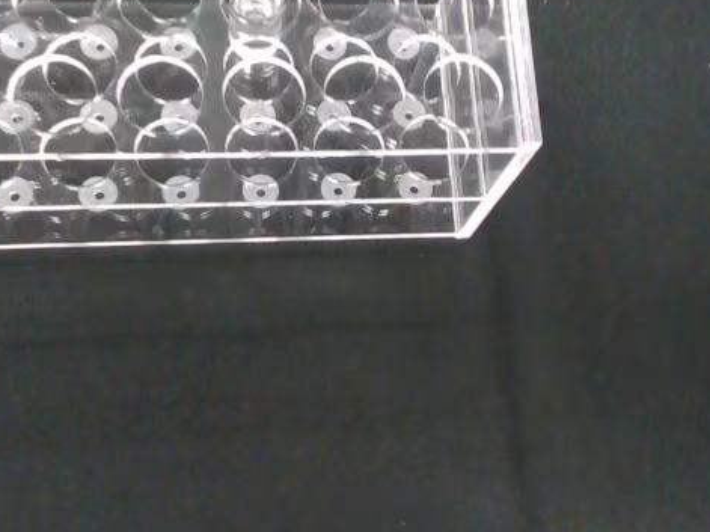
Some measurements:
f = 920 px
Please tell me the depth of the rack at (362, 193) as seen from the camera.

~27.7 cm

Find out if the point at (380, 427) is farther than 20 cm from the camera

yes

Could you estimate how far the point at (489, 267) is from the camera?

~28.7 cm

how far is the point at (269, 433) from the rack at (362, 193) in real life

~7.6 cm

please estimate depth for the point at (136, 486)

~25.7 cm

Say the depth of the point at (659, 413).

~28.0 cm

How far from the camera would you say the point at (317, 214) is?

~28.2 cm

